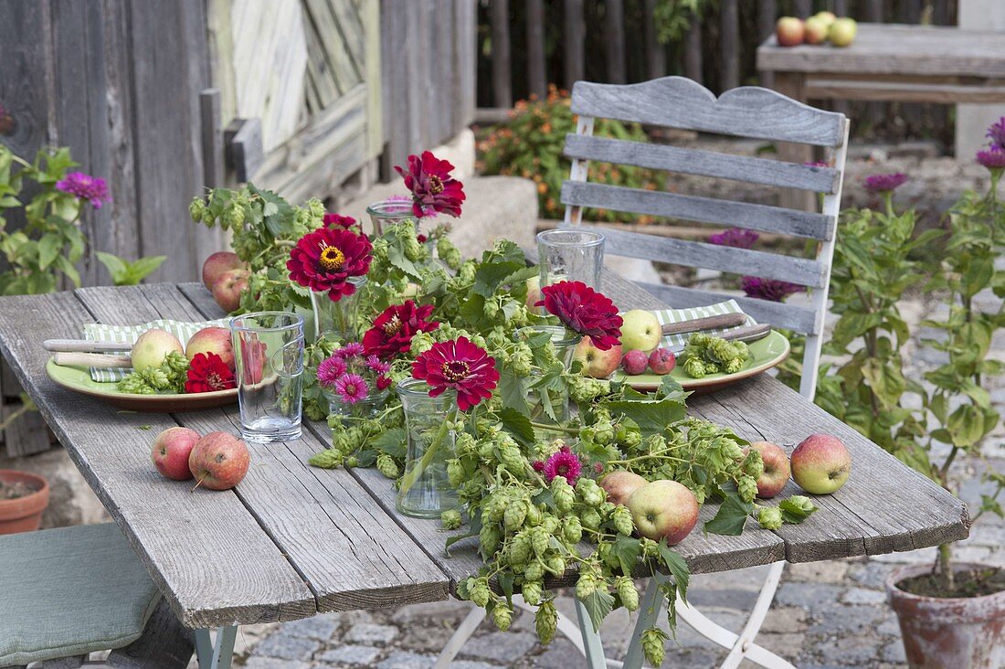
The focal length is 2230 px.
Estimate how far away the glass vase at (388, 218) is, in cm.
393.1
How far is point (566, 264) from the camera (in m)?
3.77
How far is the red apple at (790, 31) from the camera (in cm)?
1152.4
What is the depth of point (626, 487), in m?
2.78
